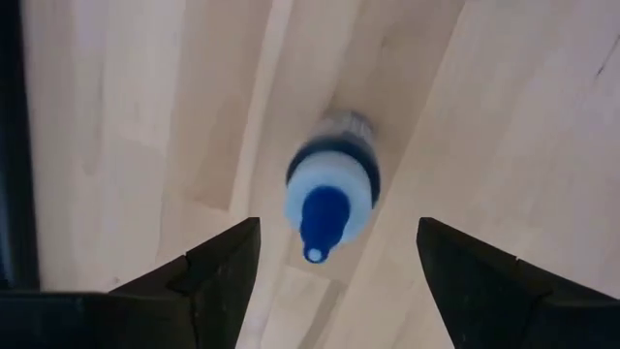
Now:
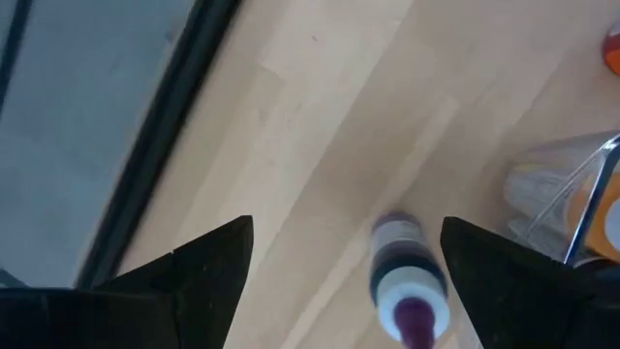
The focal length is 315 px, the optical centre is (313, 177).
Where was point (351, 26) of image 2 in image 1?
out of view
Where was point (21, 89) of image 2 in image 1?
out of view
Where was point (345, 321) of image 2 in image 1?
[318, 44]
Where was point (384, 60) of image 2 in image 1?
out of view
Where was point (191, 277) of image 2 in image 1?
on the gripper
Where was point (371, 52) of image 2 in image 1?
out of view
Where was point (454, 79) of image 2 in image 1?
out of view
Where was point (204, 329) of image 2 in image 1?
on the gripper
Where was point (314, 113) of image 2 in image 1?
out of view
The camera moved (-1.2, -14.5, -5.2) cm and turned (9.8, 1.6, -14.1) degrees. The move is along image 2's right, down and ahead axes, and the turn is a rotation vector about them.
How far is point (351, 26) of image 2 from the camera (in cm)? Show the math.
Match in image 1: out of view, so can't triangulate
Depth ~ 20.4 cm
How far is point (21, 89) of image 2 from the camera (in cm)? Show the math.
Match in image 1: out of view, so can't triangulate
Depth ~ 96.0 cm
